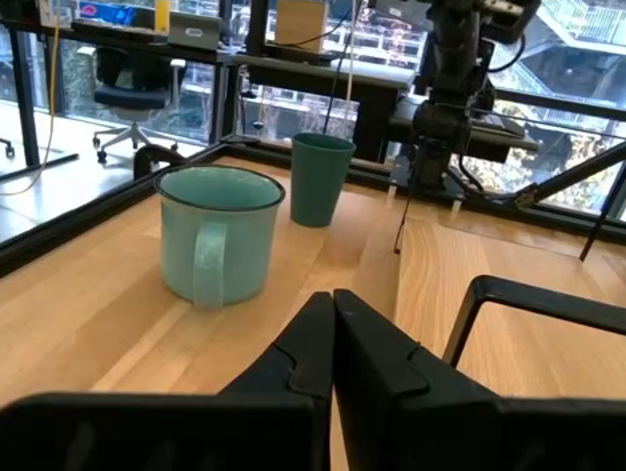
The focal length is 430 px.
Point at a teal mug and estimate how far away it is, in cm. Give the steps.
Position in the image: (231, 251)
Opposite edges: (161, 236), (272, 236)
Size in the image = 272 - 161 = 111 px
Physical size ≈ 9.4 cm
Depth = focal length * physical size / size in the image = 430 * 9.4 / 111 = 36.4 cm
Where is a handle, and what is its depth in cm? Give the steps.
Position in the image: (213, 230)
Opposite edges: (207, 307), (211, 223)
Size in the image = sqrt((211 - 207)^2 + (307 - 223)^2) = 84 px
Physical size ≈ 6.5 cm
Depth = focal length * physical size / size in the image = 430 * 6.5 / 84 = 33.3 cm
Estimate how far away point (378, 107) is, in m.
1.148
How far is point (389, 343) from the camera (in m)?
0.074
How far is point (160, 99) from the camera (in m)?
2.681
